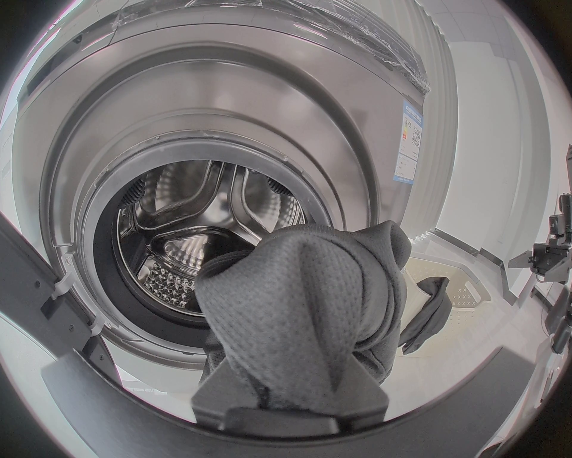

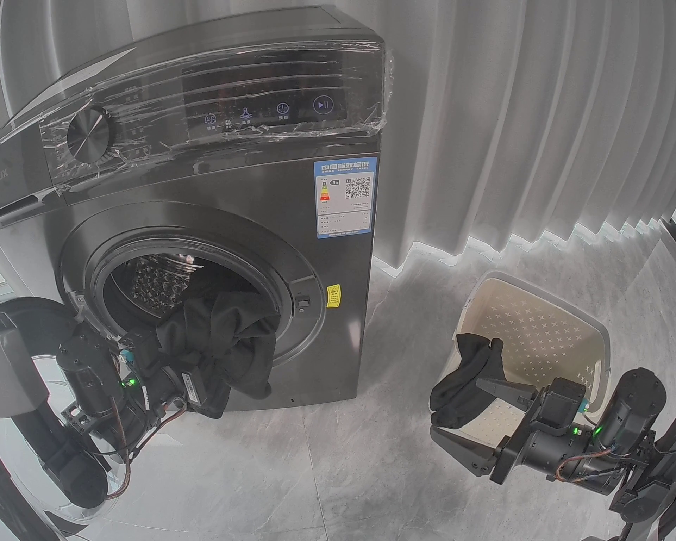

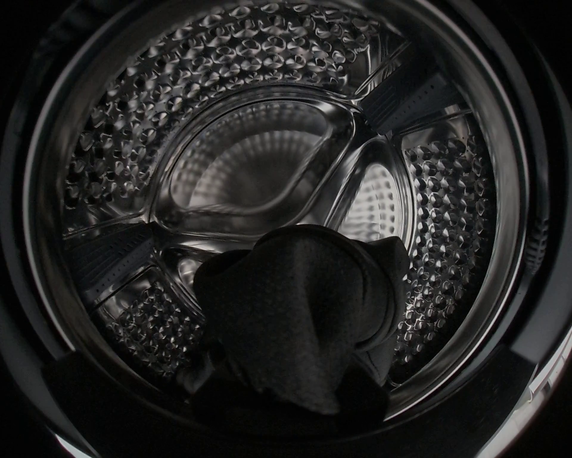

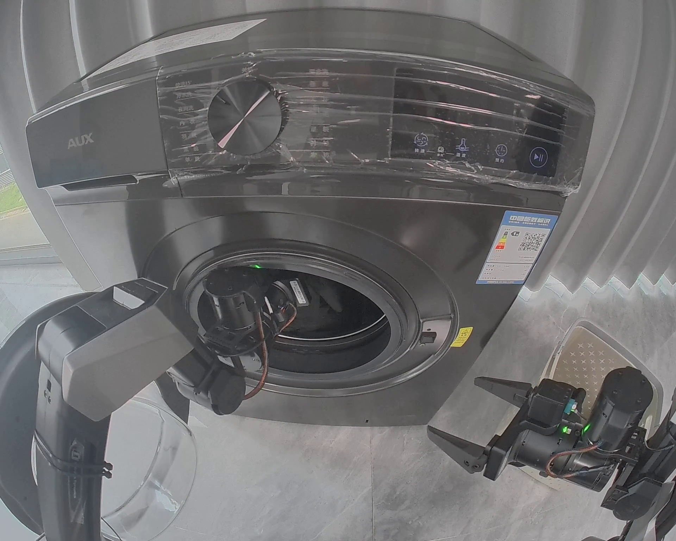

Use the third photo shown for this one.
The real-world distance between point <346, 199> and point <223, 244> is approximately 20.0 centimeters.
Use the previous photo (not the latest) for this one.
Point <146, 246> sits 18.8 centimeters from the camera.
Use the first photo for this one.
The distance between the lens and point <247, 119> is 10.3 centimeters.
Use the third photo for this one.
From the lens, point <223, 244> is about 22.5 centimeters away.
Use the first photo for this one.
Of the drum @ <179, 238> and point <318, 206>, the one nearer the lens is point <318, 206>.
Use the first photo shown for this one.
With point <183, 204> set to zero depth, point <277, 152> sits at -24.0 centimeters.
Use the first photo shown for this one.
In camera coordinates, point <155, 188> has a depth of 32.5 centimeters.
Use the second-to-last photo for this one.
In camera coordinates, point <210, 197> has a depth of 22.1 centimeters.
